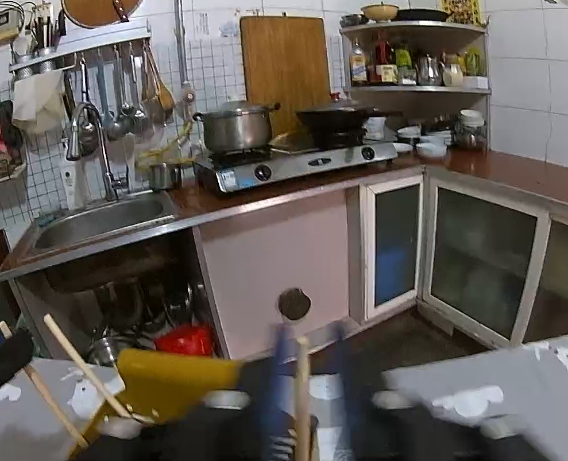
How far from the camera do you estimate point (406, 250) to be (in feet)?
4.712

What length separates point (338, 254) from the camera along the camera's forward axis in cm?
134.3

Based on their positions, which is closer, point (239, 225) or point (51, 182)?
point (239, 225)

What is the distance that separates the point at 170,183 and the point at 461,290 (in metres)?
1.272

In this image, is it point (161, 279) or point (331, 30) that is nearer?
point (161, 279)

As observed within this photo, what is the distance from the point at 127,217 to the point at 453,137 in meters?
1.552

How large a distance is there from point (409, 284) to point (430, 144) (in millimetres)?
641

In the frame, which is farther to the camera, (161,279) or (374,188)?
(161,279)

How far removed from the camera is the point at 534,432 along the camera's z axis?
24.2 centimetres

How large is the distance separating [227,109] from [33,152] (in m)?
0.856

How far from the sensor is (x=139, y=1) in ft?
3.820

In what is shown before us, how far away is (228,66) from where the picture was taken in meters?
1.444

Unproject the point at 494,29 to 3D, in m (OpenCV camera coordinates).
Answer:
(1.022, -1.016, 1.321)

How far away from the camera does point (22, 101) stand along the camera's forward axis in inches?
37.79

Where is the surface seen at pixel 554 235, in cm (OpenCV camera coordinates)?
(85.5, 1.1, 88.4)

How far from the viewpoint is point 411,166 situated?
131.3cm

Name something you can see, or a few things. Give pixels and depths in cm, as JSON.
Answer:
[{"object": "pot", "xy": [237, 127], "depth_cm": 115.4}, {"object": "holder", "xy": [186, 379], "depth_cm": 19.2}, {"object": "sink", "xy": [104, 217], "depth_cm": 109.8}]

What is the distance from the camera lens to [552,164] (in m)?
1.249
